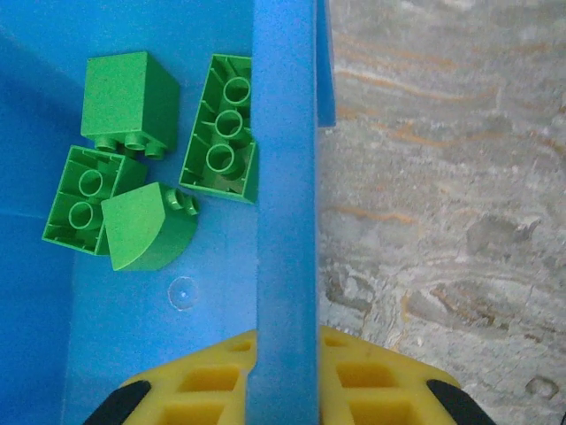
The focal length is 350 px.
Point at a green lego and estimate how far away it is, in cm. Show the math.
Position in the image: (130, 106)
Endpoints: (127, 148), (135, 53)
Span in the image = √((135 − 127)² + (148 − 53)²) = 95 px
Physical span ≈ 4.2 cm
Distance = focal length × physical span ÷ span in the image = 350 × 4.2 ÷ 95 = 15.5 cm
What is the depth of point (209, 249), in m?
0.17
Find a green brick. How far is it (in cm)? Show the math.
Position in the image: (150, 220)
Endpoints: (107, 234), (196, 219)
Span in the image = √((196 − 107)² + (234 − 219)²) = 90 px
Physical span ≈ 4.0 cm
Distance = focal length × physical span ÷ span in the image = 350 × 4.0 ÷ 90 = 15.6 cm
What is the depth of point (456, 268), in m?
0.18
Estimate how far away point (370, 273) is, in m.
0.18
